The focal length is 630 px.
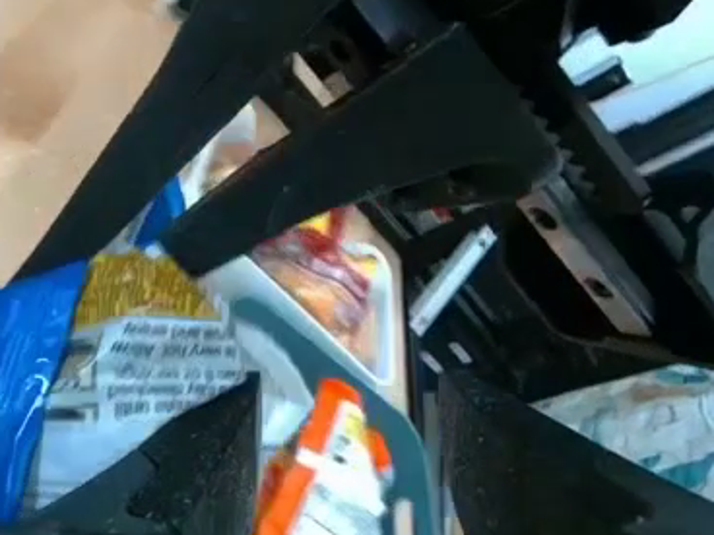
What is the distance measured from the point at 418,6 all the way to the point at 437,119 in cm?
2.0

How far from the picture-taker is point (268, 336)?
0.363 meters

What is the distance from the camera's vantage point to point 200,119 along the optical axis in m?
0.104

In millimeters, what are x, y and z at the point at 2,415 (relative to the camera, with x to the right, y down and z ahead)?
(-51, 21, 85)

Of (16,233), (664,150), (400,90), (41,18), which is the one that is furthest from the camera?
(664,150)

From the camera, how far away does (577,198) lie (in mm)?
133

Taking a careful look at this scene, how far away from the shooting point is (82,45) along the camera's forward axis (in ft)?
1.463

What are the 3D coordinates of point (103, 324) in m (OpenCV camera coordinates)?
(-0.040, 0.009, 0.094)

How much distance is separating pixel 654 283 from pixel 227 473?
0.327 feet

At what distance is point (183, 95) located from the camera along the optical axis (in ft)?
0.340

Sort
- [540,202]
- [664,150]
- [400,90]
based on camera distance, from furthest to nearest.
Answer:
[664,150], [540,202], [400,90]

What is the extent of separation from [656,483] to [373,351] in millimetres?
389

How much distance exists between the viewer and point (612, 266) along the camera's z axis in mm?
137

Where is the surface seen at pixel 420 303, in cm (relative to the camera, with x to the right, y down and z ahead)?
(7.3, 4.4, 76.5)

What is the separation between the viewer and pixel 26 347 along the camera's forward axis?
0.292 feet

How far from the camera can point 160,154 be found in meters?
0.103

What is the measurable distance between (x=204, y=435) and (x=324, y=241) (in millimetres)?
271

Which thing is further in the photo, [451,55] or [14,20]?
[14,20]

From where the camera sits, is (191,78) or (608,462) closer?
(608,462)

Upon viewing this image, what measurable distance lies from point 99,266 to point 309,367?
291mm

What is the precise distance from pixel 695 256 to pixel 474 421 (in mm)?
64

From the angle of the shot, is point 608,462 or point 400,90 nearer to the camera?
point 608,462

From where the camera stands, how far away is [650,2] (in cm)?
11.2
